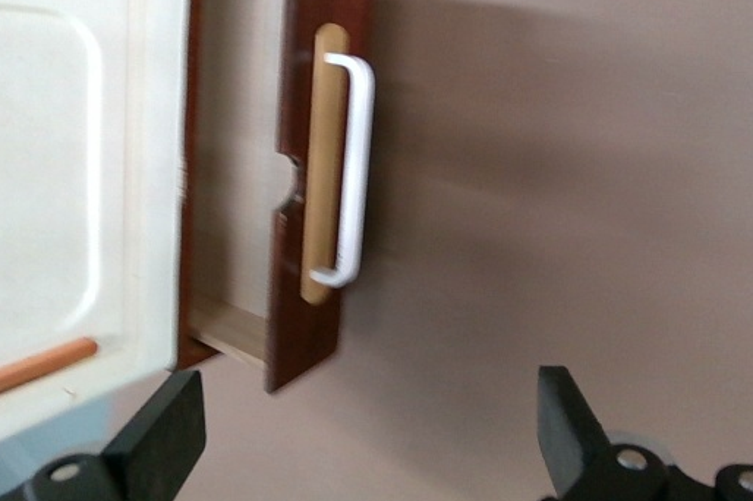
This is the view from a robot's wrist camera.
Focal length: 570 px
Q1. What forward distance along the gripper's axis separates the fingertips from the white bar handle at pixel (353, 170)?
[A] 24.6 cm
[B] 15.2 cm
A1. A

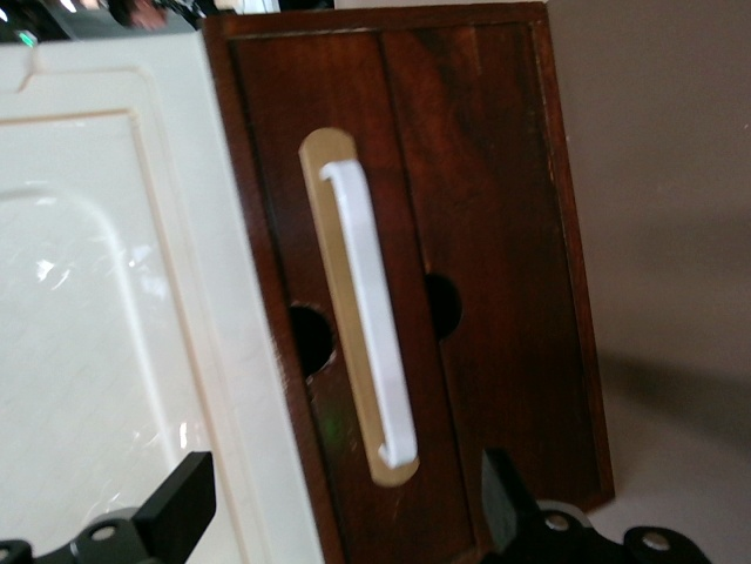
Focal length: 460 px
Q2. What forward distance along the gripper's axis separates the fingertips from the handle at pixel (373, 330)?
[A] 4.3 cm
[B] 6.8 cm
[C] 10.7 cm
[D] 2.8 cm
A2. B

